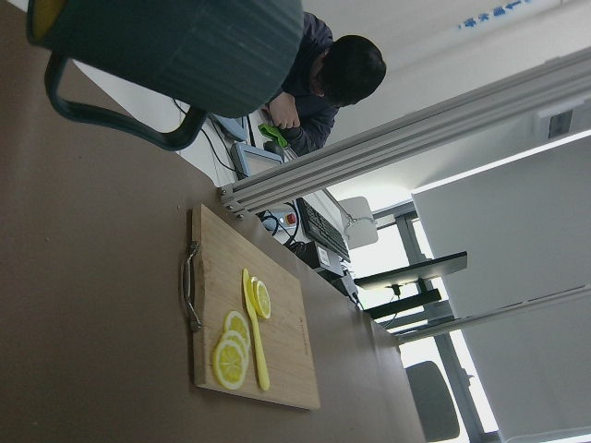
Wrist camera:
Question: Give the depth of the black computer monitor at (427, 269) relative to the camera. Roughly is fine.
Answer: 1.24 m

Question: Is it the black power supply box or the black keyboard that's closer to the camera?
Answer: the black power supply box

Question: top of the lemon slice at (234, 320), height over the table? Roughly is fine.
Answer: 0.02 m

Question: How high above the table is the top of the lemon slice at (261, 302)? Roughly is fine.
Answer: 0.03 m

